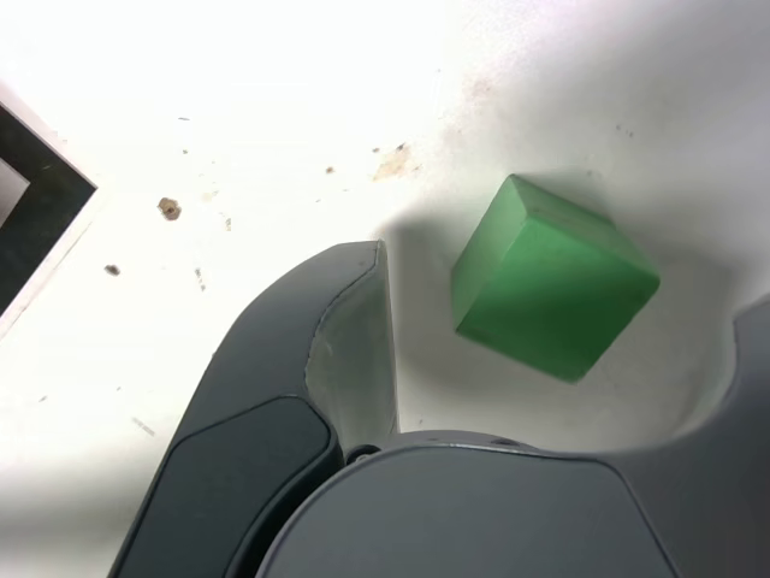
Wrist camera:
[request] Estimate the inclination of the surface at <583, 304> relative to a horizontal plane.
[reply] roughly 2 degrees
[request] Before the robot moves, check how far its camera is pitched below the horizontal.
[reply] roughly 62 degrees
